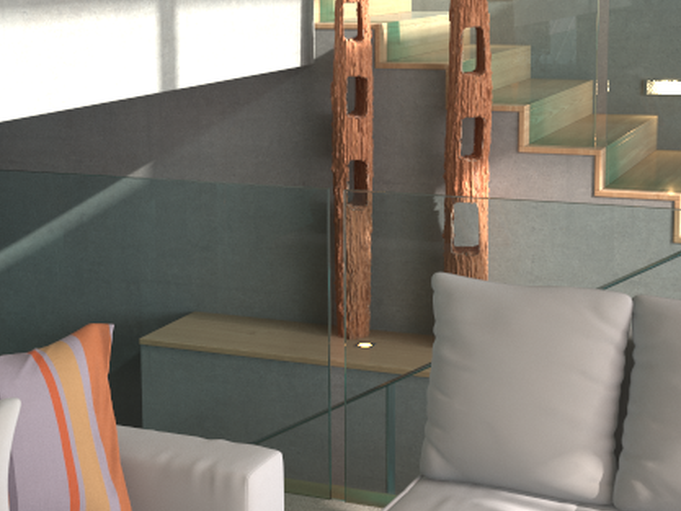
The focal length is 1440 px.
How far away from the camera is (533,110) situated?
6.26 meters

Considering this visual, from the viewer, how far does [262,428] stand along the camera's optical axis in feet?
15.1

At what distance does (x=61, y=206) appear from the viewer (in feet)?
15.5

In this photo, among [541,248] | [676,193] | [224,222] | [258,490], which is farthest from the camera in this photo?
[676,193]

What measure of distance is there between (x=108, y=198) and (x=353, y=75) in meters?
1.89

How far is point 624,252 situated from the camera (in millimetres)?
4078

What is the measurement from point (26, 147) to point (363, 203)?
10.7ft

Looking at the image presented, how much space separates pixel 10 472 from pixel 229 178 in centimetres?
382

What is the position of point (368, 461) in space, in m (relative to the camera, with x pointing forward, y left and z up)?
(4.48, -0.08, -0.63)

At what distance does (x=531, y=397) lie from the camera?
348 cm

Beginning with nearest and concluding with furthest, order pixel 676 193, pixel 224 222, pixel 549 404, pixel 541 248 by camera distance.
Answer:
pixel 549 404 → pixel 541 248 → pixel 224 222 → pixel 676 193

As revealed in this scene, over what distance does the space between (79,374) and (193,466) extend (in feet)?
1.05

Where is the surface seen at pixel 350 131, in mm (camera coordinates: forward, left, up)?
(6258, -41, 538)

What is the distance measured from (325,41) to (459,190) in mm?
936

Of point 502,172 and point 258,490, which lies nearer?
point 258,490

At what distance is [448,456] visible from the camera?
357 cm

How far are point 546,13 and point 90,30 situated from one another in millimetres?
2278

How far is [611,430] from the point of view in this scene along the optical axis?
11.4ft

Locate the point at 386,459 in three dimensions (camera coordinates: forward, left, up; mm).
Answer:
(4460, -134, -617)

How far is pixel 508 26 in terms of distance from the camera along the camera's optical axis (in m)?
6.23

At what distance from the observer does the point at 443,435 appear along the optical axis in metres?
3.57

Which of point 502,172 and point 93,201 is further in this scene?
point 502,172

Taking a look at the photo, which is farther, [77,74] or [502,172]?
[502,172]
